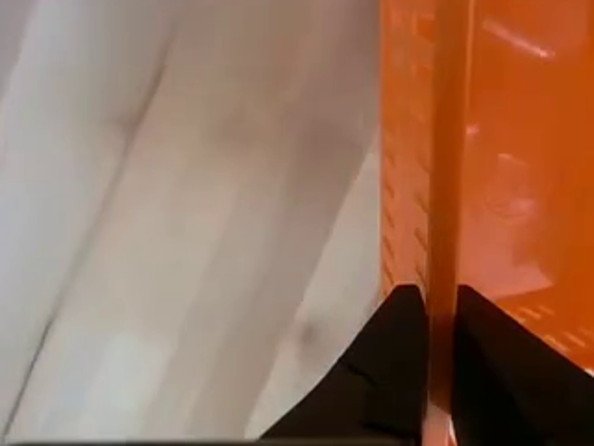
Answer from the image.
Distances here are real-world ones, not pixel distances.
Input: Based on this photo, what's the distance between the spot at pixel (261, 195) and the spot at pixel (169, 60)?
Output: 6.4 cm
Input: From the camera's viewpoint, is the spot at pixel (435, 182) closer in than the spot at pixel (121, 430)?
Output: yes
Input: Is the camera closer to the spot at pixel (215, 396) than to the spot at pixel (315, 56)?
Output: no
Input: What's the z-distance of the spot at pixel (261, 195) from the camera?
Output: 26.0 cm
